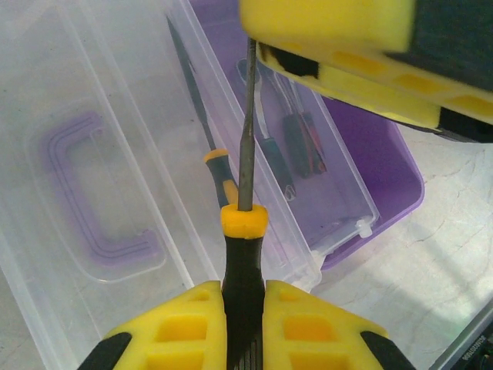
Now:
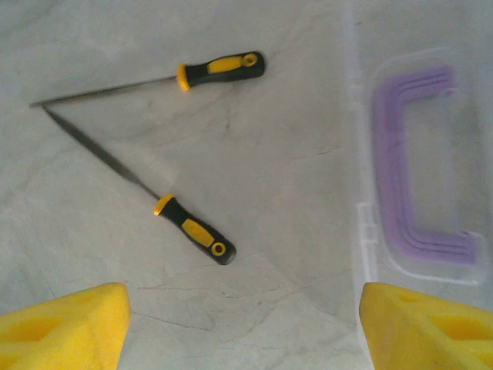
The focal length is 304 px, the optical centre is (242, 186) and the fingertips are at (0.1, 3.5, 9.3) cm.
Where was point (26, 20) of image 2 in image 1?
out of view
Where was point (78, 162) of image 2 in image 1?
out of view
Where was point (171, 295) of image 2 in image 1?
out of view
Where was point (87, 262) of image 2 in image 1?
out of view
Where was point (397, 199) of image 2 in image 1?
[82, 226]
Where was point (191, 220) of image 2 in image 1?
out of view
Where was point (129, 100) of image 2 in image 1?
out of view
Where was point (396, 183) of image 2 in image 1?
[77, 213]
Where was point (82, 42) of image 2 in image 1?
out of view
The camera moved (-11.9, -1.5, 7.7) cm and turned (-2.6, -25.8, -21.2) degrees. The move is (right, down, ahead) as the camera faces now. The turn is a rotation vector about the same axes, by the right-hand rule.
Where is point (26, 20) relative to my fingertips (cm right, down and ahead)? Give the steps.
Same point in image 1: out of view, so can't triangulate
Depth ≈ 22.6 cm
Right of the camera ≈ -16.3 cm
Down from the camera ≈ -12.5 cm
From the fingertips = (right, down, depth) - fingertips = (-16.3, -12.5, 22.6) - (0.1, 3.5, 9.3) = (-16.4, -16.0, 13.3) cm
Would the fingertips close on that exact spot? no
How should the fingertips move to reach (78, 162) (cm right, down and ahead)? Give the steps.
Same point in image 1: out of view, so can't triangulate
Depth ≈ 21.3 cm
Right of the camera = (x - centre x) × depth / focal length = (78 - 242) × 21.3 / 304 = -11.5 cm
Down from the camera = (y - centre y) × depth / focal length = (162 - 186) × 21.3 / 304 = -1.7 cm
From the fingertips = (right, down, depth) - fingertips = (-11.5, -1.7, 21.3) - (0.1, 3.5, 9.3) = (-11.6, -5.2, 12.0) cm
Would the fingertips close on that exact spot? no
